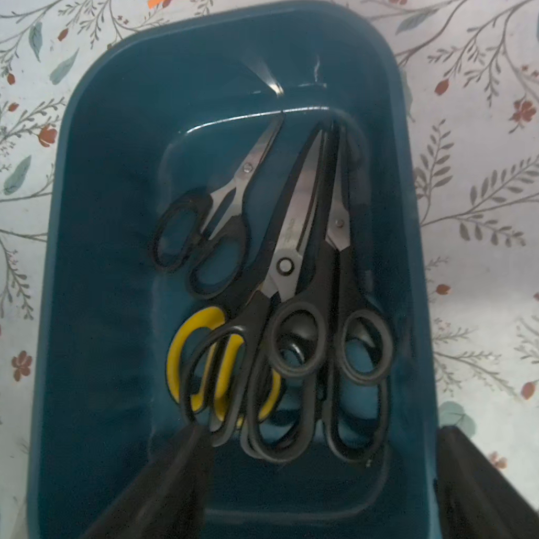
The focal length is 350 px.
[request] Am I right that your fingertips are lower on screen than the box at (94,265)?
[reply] Yes.
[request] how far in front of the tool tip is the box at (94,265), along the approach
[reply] That'd be 10.1 centimeters.
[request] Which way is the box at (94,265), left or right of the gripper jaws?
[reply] Left, as far as I can tell.
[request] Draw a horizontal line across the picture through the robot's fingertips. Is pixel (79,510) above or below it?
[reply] Pixel (79,510) appears below the robot's fingertips in the picture.
